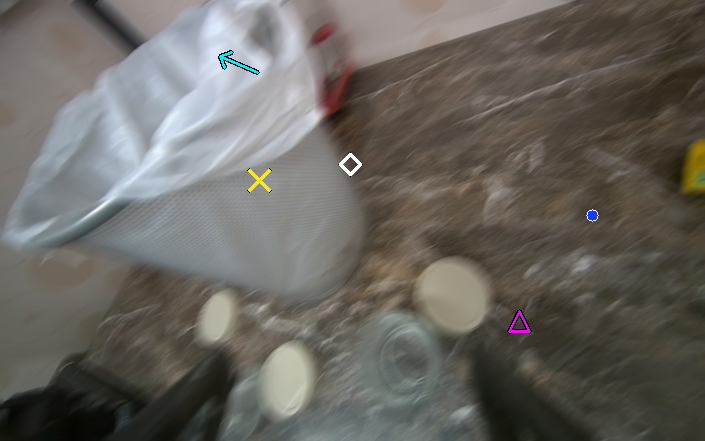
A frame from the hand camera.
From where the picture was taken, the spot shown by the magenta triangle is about 26.5 centimetres away.
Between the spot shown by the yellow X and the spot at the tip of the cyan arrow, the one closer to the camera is the spot at the tip of the cyan arrow.
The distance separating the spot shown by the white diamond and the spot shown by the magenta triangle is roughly 34.3 centimetres.
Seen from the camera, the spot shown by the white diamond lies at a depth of 47.4 centimetres.
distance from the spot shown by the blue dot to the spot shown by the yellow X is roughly 35.8 centimetres
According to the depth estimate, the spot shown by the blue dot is 28.0 centimetres from the camera.
